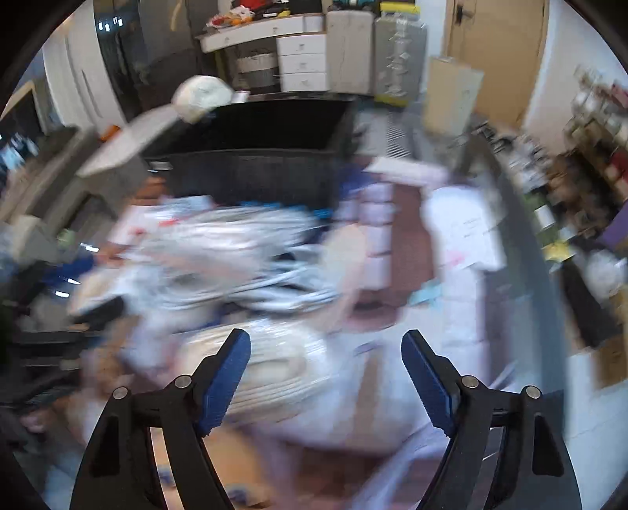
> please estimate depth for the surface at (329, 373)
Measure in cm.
13.4 cm
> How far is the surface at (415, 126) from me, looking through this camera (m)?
0.317 m
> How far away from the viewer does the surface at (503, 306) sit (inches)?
5.9 in
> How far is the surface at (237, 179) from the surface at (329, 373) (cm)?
14.3 cm
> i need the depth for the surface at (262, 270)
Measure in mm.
165 mm
